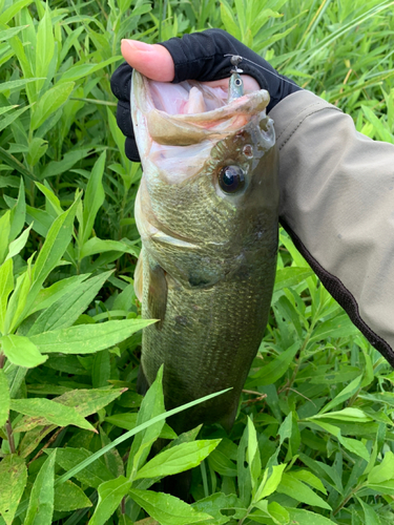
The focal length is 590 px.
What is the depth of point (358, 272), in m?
0.400
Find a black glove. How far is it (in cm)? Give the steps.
Position in the image: (203, 69)
Edges: (115, 95), (266, 61)
Size in the image = √((266 − 115)² + (95 − 61)²) = 155 px
True size ≈ 11.1 cm
Depth = focal length × true size ÷ size in the image = 590 × 11.1 ÷ 155 = 42.3 cm
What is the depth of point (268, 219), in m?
0.387
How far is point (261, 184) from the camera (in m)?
0.384
